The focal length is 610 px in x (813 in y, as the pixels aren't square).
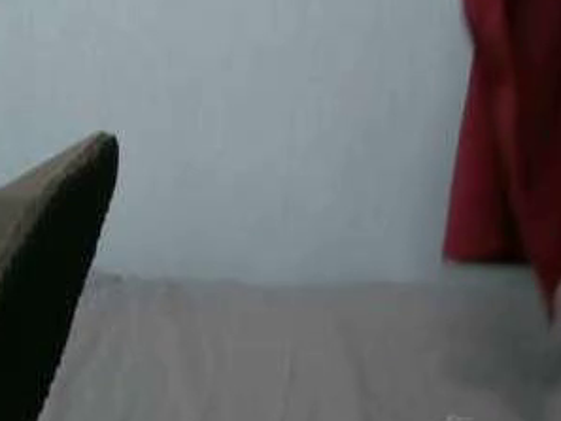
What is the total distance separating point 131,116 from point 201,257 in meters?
0.163

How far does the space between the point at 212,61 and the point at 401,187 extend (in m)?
0.263

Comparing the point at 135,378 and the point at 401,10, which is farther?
the point at 401,10

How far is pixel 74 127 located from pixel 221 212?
0.207m

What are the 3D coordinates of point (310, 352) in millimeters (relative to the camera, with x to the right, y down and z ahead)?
(29, 100, 589)

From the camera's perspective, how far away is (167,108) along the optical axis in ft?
2.557

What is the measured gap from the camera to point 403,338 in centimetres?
60.4

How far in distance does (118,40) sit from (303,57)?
0.767 ft

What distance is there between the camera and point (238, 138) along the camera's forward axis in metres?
0.775

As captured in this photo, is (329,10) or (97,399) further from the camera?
(329,10)

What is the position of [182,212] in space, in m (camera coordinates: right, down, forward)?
(-0.126, 0.001, 0.800)

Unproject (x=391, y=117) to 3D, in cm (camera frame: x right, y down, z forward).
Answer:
(13.7, -8.6, 74.9)

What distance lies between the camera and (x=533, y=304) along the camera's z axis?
0.651 metres

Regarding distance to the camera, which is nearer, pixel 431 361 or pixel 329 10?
pixel 431 361

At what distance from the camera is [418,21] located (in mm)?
726

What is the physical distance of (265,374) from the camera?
1.853ft

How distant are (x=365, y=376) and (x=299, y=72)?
12.43 inches

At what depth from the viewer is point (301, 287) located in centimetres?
72.9

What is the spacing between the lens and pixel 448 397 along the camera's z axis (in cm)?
52.3

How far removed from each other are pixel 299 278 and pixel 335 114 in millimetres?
166

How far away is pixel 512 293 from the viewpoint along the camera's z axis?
0.674 metres
